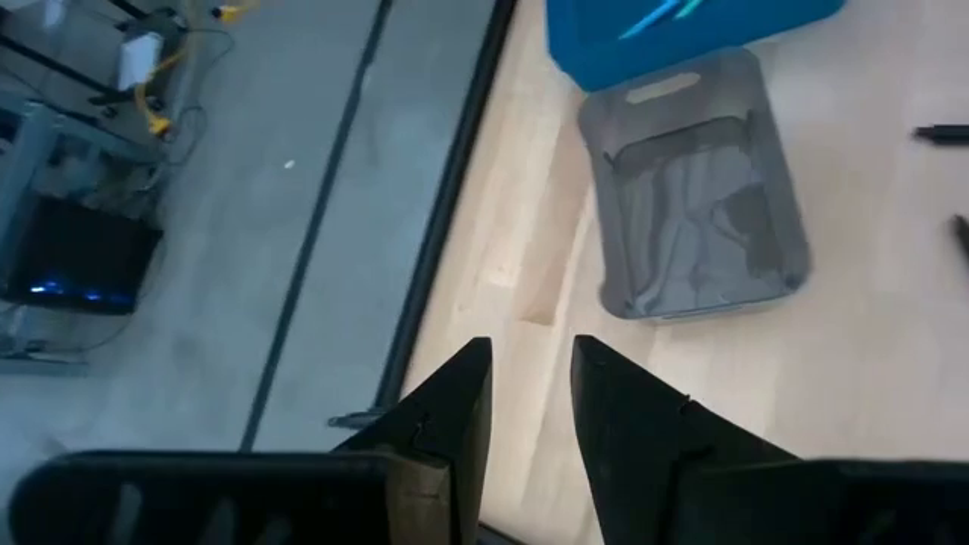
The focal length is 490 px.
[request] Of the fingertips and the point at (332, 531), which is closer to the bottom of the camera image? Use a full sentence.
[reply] The point at (332, 531) is nearer the bottom of the camera image than the fingertips.
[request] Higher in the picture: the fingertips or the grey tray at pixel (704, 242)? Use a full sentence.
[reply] In the picture, the grey tray at pixel (704, 242) appears higher than the fingertips.
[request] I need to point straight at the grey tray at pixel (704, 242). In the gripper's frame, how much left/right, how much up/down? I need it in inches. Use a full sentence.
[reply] To center the grey tray at pixel (704, 242) on the tool axis, the gripper moves 6.8 inches to the right and 2.4 inches down.
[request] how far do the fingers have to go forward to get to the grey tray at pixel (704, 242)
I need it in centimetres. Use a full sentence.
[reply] The fingertips would draw even with the grey tray at pixel (704, 242) after a forward move of 30.8 centimetres.
